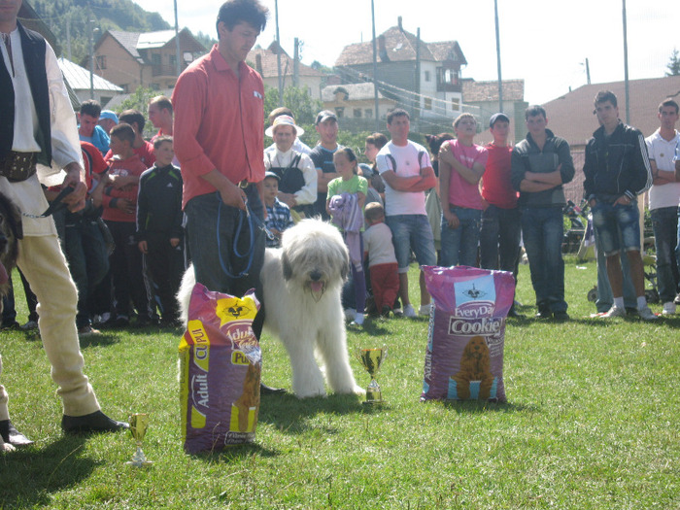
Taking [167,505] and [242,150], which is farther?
[242,150]

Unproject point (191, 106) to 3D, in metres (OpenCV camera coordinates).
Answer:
(-0.87, -0.88, 4.26)

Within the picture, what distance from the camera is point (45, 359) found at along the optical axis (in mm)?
5996

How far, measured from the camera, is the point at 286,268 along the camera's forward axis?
4742 mm

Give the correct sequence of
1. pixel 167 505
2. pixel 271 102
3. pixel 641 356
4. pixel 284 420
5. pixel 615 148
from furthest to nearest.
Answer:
pixel 271 102
pixel 615 148
pixel 641 356
pixel 284 420
pixel 167 505

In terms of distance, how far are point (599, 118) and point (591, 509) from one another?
6.33m

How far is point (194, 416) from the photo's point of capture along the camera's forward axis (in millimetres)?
3402

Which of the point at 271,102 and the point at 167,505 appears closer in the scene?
the point at 167,505

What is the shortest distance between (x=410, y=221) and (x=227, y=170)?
179 inches

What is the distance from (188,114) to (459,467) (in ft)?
8.21

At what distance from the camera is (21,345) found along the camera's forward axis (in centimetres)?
670

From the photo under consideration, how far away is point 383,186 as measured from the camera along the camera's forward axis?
1020 centimetres

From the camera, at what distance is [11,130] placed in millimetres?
3426

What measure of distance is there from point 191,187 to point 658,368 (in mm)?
3662

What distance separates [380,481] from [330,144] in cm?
652

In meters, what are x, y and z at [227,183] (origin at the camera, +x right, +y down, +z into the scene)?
(-0.66, -0.42, 4.24)

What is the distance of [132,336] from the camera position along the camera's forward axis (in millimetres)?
7383

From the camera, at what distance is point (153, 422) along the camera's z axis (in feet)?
13.2

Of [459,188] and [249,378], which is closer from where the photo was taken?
[249,378]

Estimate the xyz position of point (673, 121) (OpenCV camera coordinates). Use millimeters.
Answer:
(3991, -1592, 8648)

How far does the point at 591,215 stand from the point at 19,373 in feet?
22.1

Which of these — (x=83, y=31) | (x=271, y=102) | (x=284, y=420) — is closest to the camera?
(x=284, y=420)

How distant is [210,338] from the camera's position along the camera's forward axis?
3.44 m
